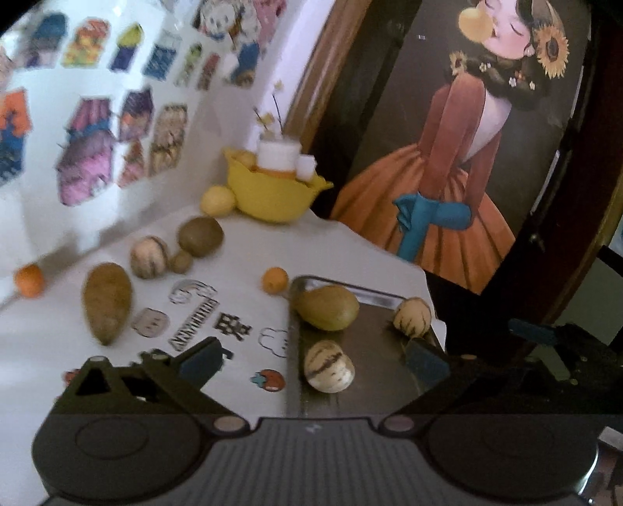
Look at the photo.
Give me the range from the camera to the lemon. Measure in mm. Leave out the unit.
471
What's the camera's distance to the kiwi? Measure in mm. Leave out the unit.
356
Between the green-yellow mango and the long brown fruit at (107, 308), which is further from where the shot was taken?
green-yellow mango
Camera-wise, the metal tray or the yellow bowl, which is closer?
metal tray
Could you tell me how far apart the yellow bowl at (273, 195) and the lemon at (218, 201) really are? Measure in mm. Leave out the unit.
96
